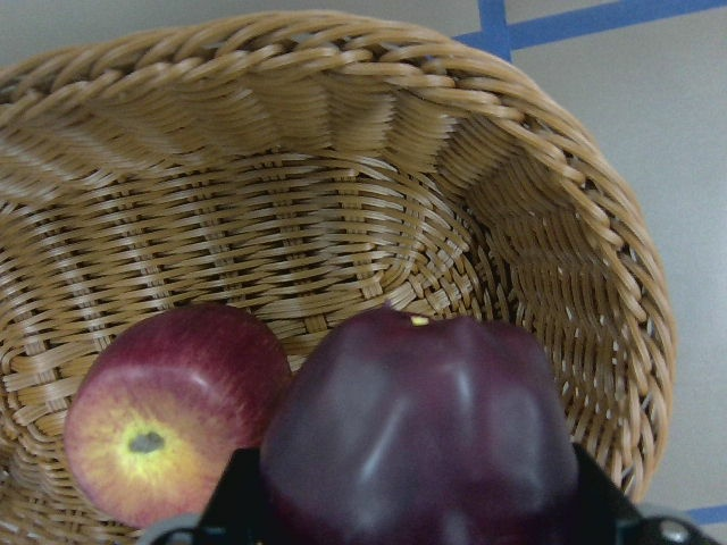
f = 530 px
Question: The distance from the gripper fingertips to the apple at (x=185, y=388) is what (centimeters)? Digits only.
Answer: 7.2

